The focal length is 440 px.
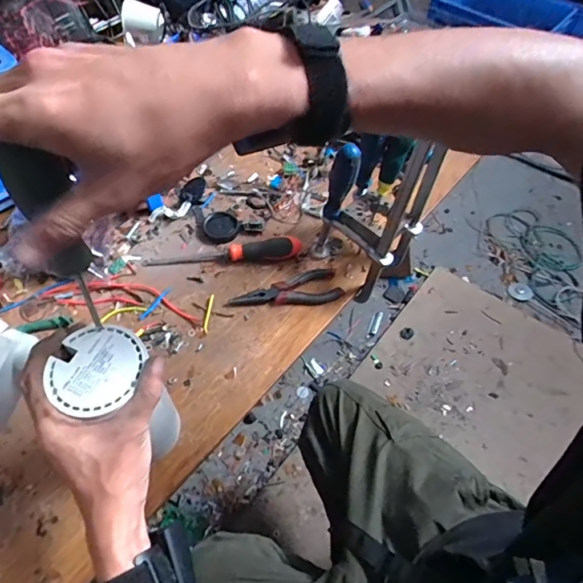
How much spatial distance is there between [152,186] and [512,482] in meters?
1.210

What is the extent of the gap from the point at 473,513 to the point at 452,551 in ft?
0.263

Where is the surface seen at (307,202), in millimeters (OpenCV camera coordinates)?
(25, -145, 706)

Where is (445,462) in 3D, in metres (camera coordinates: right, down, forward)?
(0.233, 0.258, 0.657)

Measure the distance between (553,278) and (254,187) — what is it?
1.254 metres

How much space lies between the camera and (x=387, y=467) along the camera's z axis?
665 millimetres

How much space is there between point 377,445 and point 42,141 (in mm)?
635

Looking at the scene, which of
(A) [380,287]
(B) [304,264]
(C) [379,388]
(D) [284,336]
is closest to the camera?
(D) [284,336]

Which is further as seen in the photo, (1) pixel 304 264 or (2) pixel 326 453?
(2) pixel 326 453

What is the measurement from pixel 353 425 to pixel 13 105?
668 mm

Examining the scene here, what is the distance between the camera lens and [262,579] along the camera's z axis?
0.626 metres

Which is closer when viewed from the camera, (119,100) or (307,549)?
(119,100)

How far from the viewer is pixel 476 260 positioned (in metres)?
1.589

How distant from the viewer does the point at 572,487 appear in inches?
13.59

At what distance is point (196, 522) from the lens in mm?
1076

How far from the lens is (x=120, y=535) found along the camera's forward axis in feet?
1.069

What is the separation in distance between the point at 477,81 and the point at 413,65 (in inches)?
1.45

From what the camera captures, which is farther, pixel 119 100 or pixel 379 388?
pixel 379 388

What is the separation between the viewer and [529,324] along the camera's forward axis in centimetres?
139.0

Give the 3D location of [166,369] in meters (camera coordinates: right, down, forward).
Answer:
(-0.155, 0.097, 0.542)

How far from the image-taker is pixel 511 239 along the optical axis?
1635 mm

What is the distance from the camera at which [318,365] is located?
132.9cm

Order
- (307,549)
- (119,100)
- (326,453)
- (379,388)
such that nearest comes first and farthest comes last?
1. (119,100)
2. (326,453)
3. (307,549)
4. (379,388)
